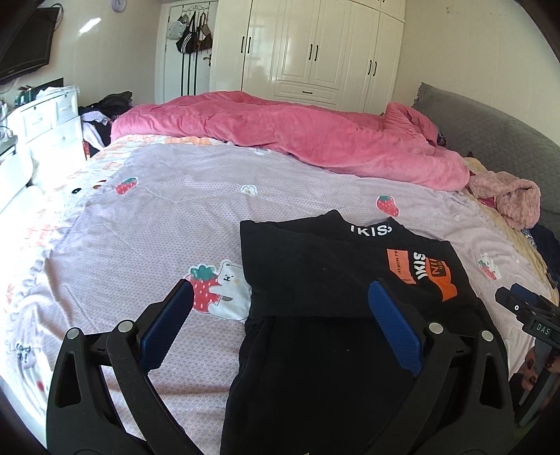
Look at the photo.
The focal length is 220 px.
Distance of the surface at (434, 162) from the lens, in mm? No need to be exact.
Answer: approx. 566 mm
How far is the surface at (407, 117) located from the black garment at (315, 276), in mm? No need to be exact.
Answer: approx. 1302 mm
